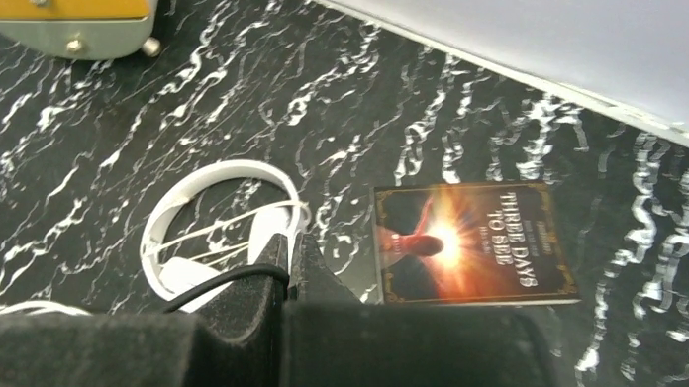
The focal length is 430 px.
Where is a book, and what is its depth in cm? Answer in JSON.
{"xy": [466, 239], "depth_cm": 48.8}
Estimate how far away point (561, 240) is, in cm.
48.8
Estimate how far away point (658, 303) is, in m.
0.461
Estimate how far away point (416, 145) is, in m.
0.546
